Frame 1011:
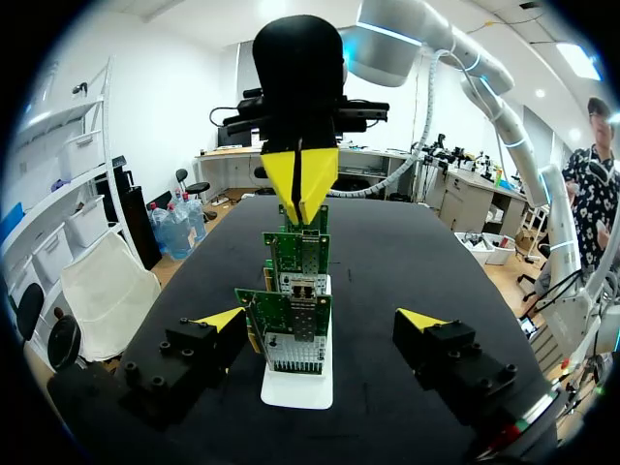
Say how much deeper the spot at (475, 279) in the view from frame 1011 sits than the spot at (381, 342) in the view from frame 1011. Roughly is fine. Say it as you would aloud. Four inches
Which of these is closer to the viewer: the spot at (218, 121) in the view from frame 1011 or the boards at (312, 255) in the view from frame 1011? The boards at (312, 255) in the view from frame 1011
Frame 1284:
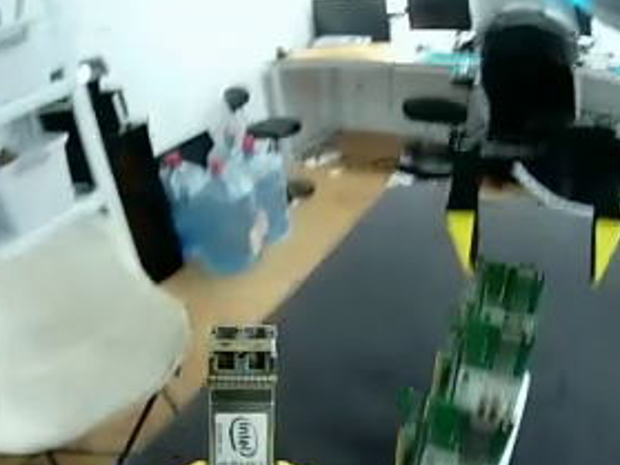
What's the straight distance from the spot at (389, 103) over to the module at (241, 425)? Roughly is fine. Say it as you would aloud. One hundred thirty-six inches
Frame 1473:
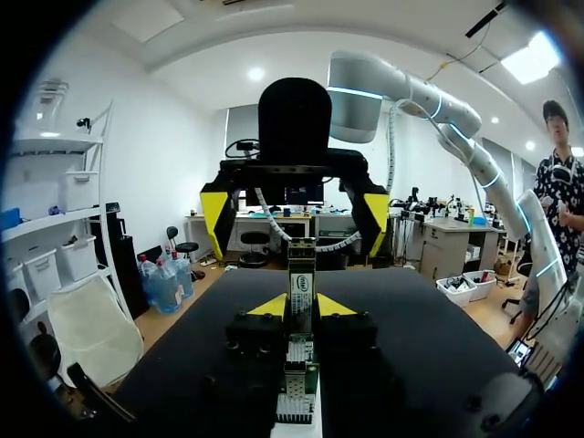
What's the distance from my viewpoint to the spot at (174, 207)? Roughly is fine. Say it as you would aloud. Eighty-seven inches
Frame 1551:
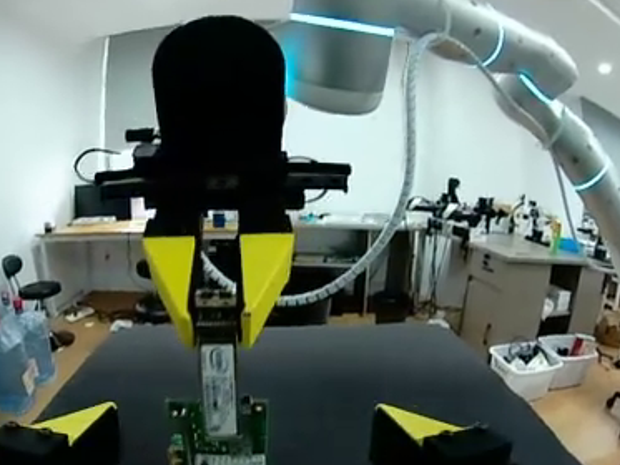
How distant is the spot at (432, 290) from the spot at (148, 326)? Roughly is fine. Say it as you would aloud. Ninety-three inches
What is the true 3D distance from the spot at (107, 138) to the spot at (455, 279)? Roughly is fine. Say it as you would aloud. One hundred twenty-four inches
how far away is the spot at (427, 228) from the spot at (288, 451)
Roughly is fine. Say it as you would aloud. Ninety-five inches
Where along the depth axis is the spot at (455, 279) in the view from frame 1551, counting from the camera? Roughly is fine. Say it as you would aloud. Eighty-nine inches
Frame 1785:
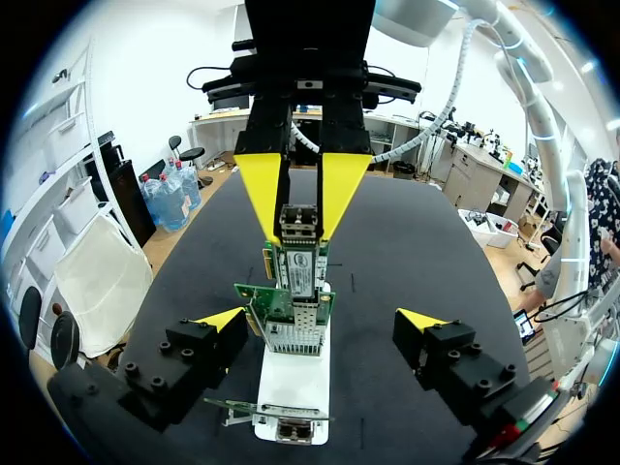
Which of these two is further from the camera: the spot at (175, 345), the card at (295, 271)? The card at (295, 271)
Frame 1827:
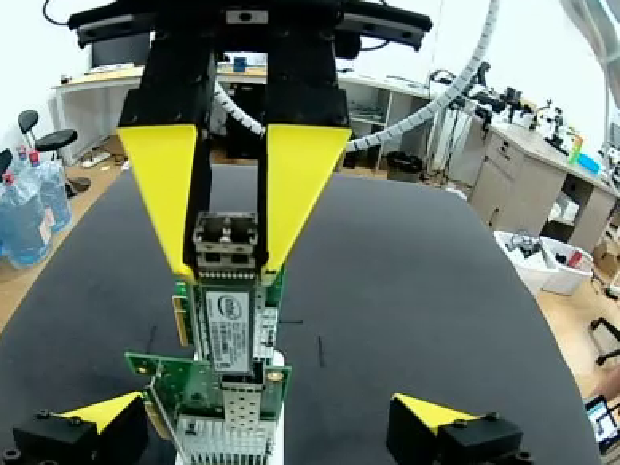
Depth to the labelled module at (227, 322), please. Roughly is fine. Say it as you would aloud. Four inches
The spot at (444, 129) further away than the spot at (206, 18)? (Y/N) Y
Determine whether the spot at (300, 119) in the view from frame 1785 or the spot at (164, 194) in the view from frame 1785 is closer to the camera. The spot at (164, 194) in the view from frame 1785
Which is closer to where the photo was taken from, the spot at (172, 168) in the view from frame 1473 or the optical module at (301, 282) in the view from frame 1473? The optical module at (301, 282) in the view from frame 1473
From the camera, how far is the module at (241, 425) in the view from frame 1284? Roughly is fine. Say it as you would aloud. Four inches
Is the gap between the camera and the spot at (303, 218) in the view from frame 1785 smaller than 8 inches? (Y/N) Y
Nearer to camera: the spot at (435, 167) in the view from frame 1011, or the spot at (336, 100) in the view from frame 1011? The spot at (336, 100) in the view from frame 1011
